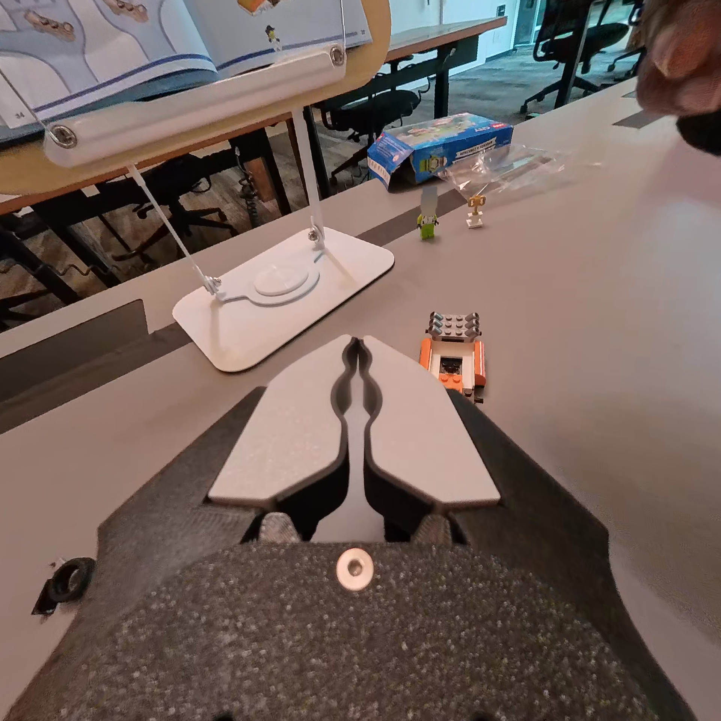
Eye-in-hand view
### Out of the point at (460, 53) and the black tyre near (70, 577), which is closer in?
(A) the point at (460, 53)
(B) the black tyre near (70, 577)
B

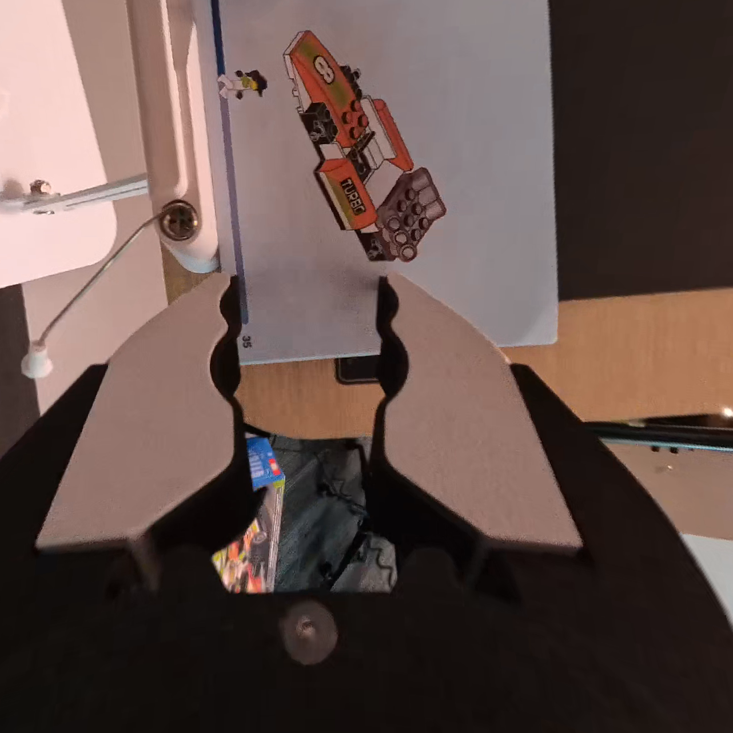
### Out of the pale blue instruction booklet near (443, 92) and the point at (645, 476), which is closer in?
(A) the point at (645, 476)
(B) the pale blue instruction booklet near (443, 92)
B

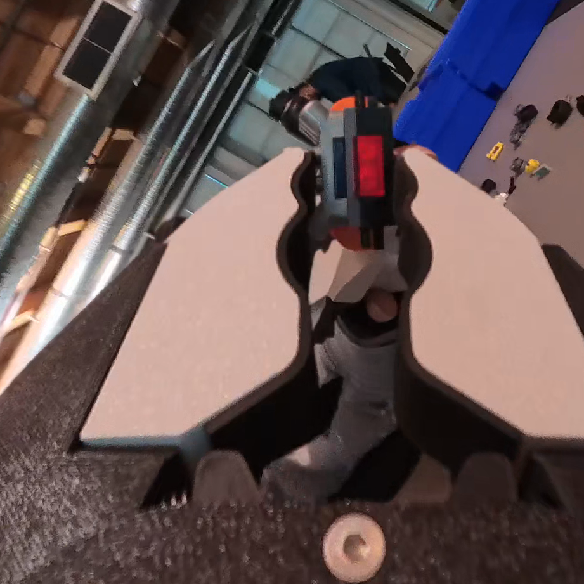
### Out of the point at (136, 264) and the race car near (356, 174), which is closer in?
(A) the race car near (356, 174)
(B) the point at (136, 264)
B

